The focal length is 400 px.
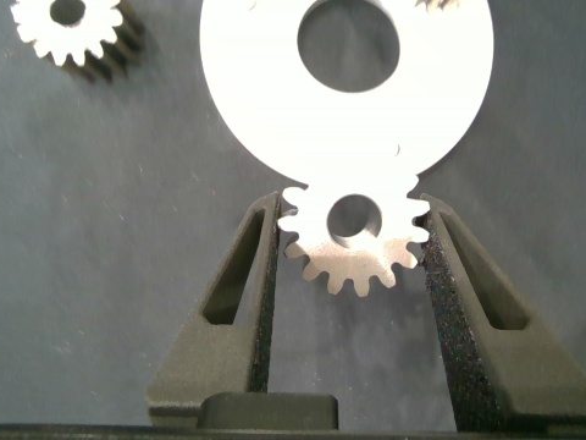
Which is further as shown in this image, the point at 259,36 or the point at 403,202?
the point at 259,36

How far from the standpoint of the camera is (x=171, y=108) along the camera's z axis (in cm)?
19.0

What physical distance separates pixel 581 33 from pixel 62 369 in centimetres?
30.7

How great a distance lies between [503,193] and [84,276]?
20.8 cm

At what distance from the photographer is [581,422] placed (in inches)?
2.38

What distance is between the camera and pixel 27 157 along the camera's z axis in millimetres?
188

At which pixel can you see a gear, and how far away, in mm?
(352,251), 108 mm

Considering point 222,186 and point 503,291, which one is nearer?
point 503,291

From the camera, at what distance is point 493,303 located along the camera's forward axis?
8.6 cm

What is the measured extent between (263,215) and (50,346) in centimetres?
14.7

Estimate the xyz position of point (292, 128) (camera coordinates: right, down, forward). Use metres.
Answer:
(0.000, -0.042, 0.184)

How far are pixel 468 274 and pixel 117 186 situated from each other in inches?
6.27

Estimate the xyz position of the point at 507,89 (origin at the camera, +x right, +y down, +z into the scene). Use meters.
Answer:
(0.109, -0.066, 0.194)

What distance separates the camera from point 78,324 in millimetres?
190

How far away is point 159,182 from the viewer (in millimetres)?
190

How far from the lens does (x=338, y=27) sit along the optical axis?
0.627 feet

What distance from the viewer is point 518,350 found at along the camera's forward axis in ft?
0.231

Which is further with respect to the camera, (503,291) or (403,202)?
(403,202)
